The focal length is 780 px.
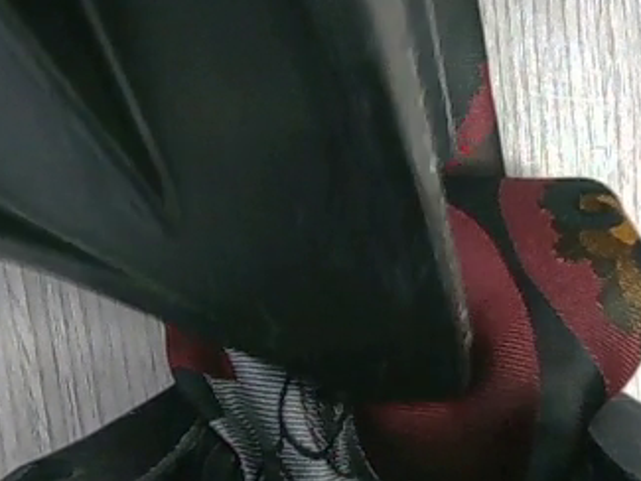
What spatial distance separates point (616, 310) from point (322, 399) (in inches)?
1.51

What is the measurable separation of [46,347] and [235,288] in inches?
3.95

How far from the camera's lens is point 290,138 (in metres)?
0.06

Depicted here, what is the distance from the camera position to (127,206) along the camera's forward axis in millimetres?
70

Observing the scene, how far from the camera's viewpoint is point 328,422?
9.5 centimetres

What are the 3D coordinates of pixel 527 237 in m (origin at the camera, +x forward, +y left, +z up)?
(0.099, -0.027, 0.000)

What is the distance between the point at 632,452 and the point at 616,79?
0.305 feet

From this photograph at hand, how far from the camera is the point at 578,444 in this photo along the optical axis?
8.5cm

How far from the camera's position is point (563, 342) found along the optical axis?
0.302 ft

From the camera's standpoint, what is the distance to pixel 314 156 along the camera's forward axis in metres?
0.06

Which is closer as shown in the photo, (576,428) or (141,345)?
(576,428)

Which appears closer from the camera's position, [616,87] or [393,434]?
[393,434]

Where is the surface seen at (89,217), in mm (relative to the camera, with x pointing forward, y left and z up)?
(72, 20, 2)

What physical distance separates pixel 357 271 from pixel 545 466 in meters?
0.04

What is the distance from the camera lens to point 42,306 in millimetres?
163

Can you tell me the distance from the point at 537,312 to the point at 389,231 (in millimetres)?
33

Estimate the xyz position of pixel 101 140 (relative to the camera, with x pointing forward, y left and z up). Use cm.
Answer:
(6.4, 1.7, 0.8)

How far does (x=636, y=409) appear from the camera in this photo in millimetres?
90

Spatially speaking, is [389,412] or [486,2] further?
[486,2]

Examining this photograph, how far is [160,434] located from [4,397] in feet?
0.30

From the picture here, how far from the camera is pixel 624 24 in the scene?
0.14 metres

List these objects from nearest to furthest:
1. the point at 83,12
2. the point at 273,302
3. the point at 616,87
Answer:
the point at 83,12 < the point at 273,302 < the point at 616,87

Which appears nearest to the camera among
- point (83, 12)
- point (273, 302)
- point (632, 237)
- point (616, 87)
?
point (83, 12)
